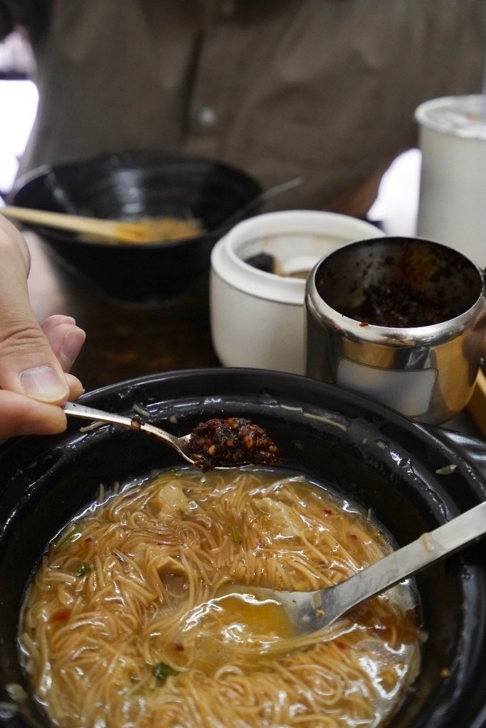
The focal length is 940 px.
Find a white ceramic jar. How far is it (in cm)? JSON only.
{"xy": [271, 296], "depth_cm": 43.8}
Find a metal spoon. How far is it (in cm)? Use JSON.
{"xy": [179, 443], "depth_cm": 39.0}
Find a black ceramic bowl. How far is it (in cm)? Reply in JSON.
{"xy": [136, 202], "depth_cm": 60.1}
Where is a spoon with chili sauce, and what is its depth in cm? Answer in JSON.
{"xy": [201, 440], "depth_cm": 38.9}
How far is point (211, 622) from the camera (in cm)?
36.6
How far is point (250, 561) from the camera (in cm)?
38.4
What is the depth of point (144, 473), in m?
0.417
